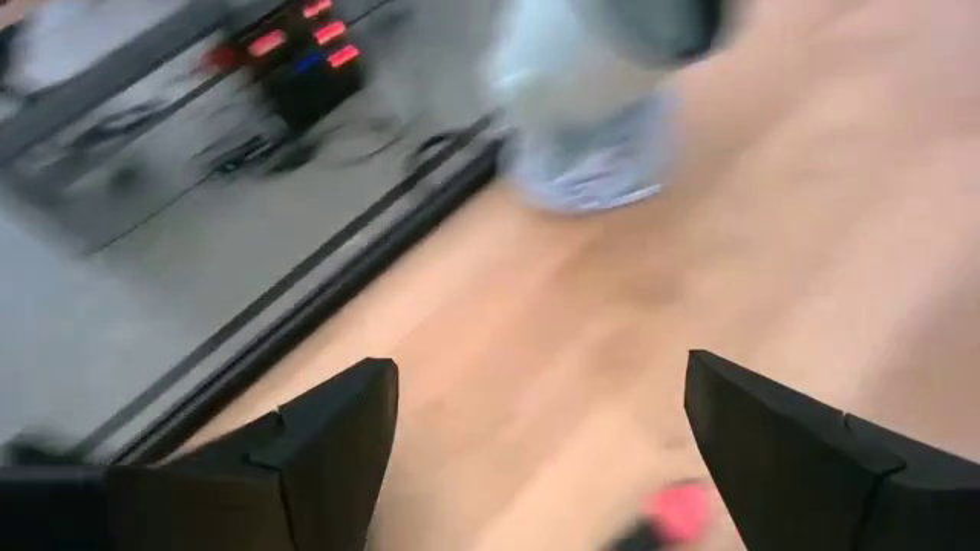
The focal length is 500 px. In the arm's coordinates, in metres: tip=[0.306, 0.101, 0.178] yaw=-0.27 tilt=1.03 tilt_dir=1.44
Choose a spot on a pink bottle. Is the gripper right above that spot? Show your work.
Pink bottle: at (674, 513)
Going straight down, the gripper lands at: (596, 537)
Error right in the image ~ 0.039 m
Error up in the image ~ 0.006 m
Image right, in the arm's axes = (cos(yaw), sin(yaw)) = (cos(-0.27), sin(-0.27)) = (0.964, -0.267)
Image up, in the arm's axes = (-sin(yaw), cos(yaw)) = (0.267, 0.964)
Move = error right * image right + error up * image up = 0.039 * (0.964, -0.267) + 0.006 * (0.267, 0.964) = (0.039, -0.005) m
Target = tip + move = (0.306, 0.101) + (0.039, -0.005) = (0.345, 0.096) m
Distance to move = sqrt(0.039**2 + (-0.005)**2) = 0.039 m
Lined up (within 0.02 m)? 0.039 >= 0.02, so no
